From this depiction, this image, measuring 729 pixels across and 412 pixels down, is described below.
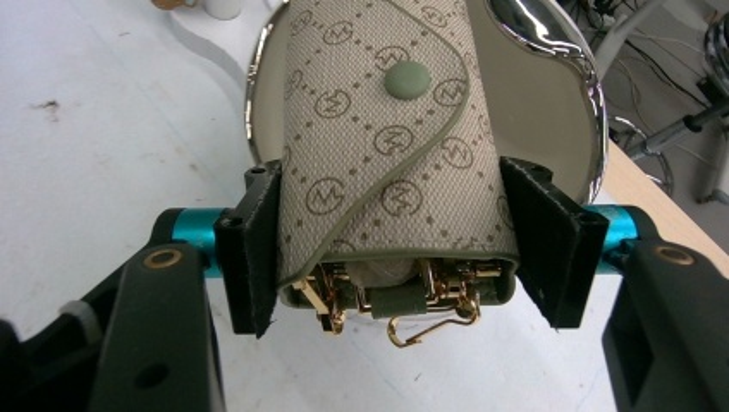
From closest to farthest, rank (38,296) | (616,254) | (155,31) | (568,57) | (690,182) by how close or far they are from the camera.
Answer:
1. (616,254)
2. (568,57)
3. (38,296)
4. (155,31)
5. (690,182)

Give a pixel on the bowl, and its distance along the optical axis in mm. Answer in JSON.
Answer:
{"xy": [583, 95], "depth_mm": 118}

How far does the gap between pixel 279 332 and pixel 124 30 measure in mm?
190

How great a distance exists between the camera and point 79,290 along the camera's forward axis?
157mm

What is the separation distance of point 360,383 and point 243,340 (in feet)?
0.186

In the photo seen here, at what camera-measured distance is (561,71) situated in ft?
0.390

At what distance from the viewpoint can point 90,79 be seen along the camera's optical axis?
0.193 meters

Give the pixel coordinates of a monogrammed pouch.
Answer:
(387, 155)

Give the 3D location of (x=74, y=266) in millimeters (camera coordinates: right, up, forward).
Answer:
(-124, -26, 160)

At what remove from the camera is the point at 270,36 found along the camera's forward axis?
12.6 centimetres

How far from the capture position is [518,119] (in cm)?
13.7

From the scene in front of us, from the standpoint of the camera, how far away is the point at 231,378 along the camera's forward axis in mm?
159

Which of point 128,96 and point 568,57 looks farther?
point 128,96

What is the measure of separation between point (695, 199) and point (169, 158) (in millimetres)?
1414

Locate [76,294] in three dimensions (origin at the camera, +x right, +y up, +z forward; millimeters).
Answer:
(-121, -37, 156)

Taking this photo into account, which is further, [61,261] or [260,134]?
[61,261]

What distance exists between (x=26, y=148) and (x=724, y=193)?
1460 mm

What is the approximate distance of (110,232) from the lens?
0.553 feet

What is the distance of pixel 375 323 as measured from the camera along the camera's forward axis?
18.4 centimetres
